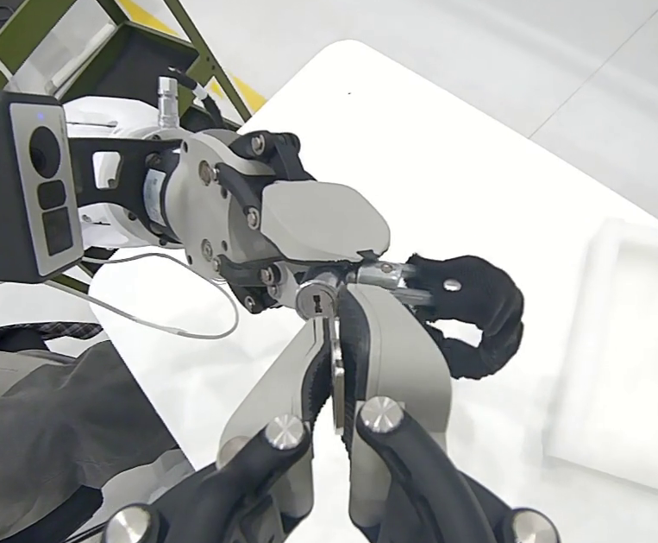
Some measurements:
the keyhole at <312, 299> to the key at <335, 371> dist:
70 millimetres.
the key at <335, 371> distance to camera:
105 millimetres.
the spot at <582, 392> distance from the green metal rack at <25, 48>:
986 millimetres.
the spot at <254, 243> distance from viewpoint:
210 millimetres.
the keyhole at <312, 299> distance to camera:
173 millimetres.
